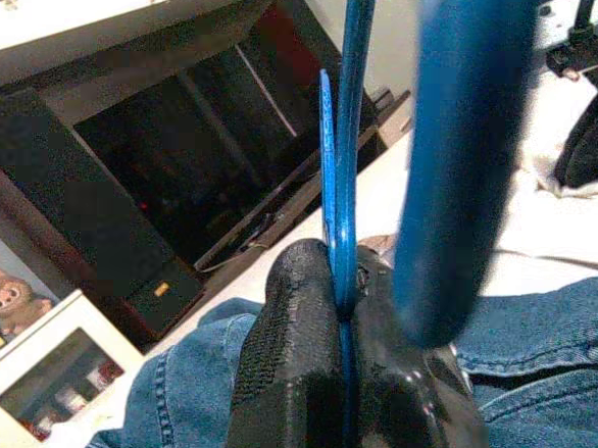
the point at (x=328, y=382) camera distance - 2.4 inches
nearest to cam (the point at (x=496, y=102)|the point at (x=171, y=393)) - the point at (x=496, y=102)
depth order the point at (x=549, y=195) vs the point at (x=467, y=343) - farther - the point at (x=549, y=195)
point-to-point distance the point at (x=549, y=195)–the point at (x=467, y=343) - 5.2 inches
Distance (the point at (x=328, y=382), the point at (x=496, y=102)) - 1.7 inches
